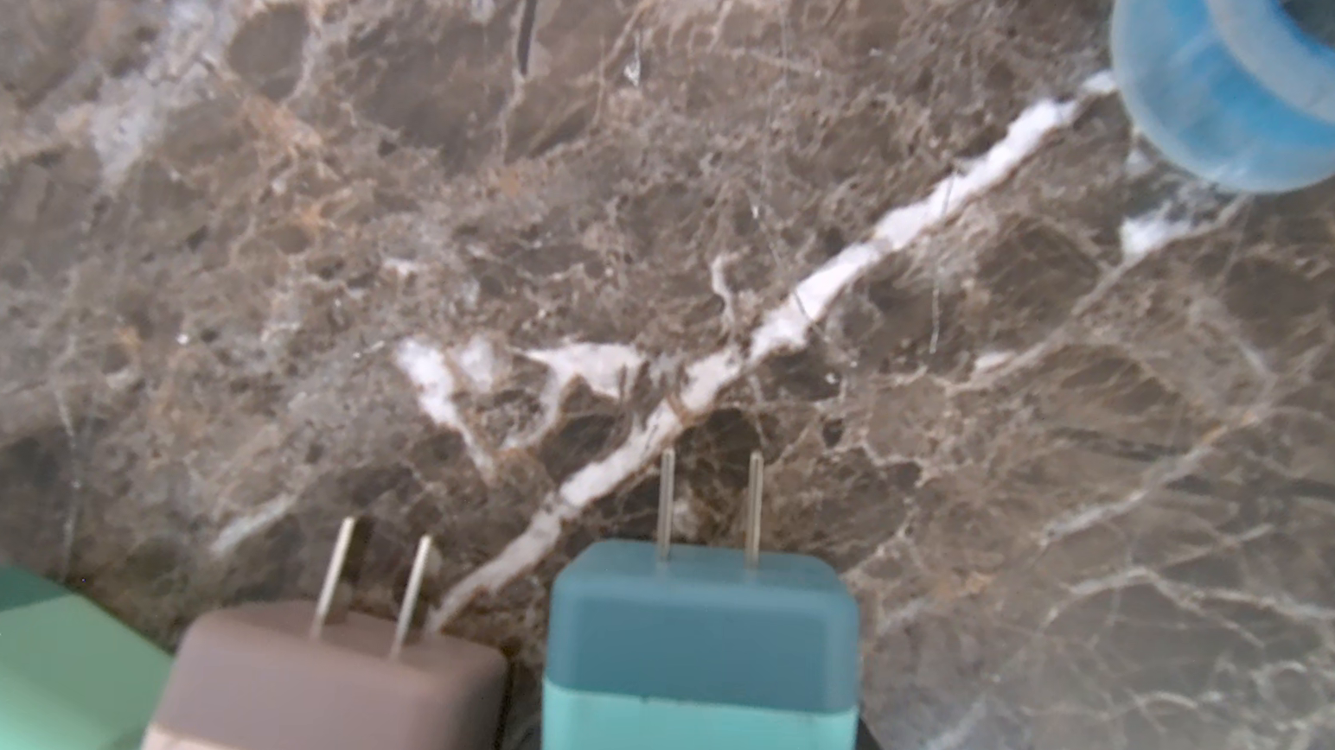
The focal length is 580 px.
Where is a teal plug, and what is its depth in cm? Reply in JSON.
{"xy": [703, 668], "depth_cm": 7.4}
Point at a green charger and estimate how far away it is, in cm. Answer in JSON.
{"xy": [11, 686], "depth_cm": 8.3}
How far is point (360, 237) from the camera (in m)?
0.106
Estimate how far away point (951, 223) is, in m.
0.100
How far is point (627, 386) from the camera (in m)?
0.102
